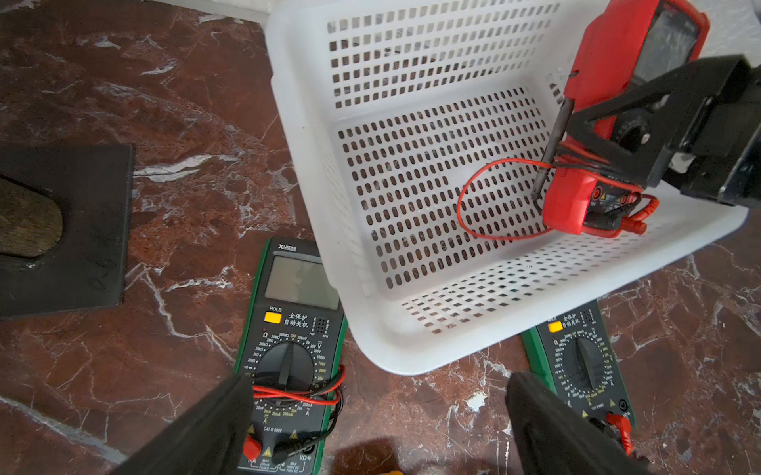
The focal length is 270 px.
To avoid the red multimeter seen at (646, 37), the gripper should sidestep left.
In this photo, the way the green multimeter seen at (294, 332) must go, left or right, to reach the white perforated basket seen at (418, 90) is right.
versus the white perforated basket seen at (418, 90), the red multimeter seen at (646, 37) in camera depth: closer
